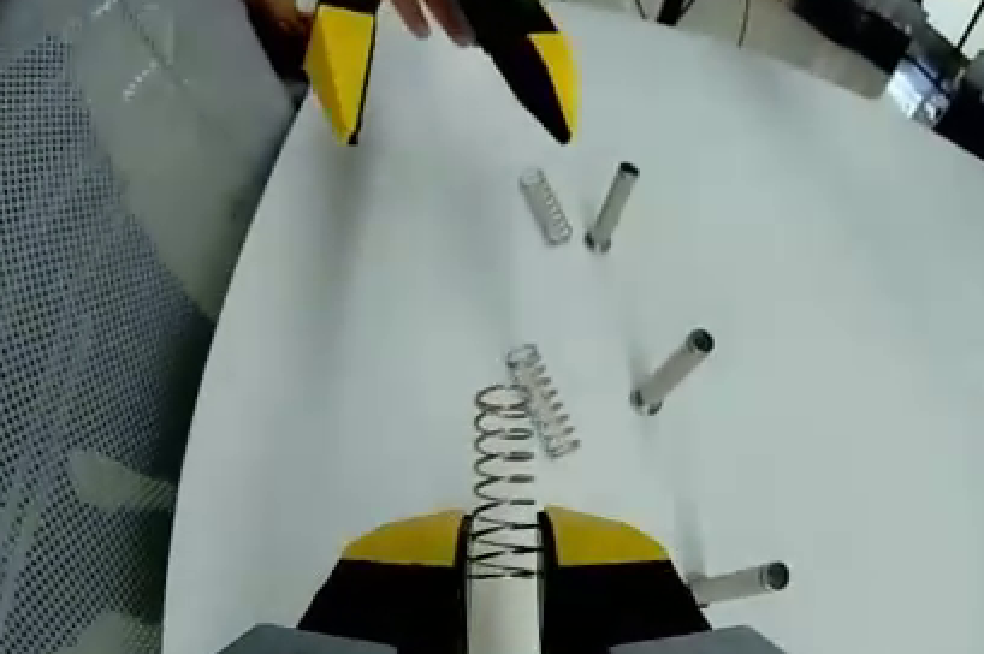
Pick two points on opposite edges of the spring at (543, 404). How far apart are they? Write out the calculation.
Real size ≈ 5.3 cm
Endpoints: (518, 349), (565, 452)
Apparent size = √((565 - 518)² + (452 - 349)²) = 113 px
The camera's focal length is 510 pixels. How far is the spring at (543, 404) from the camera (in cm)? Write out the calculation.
Depth = focal length × real size / apparent size = 510 × 5.3 / 113 = 23.9 cm
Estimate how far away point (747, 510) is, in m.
0.206
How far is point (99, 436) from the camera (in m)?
0.166
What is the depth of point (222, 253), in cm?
26.1
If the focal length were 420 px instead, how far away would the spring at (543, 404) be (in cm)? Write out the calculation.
Depth = focal length × real size / apparent size = 420 × 5.3 / 113 = 19.7 cm
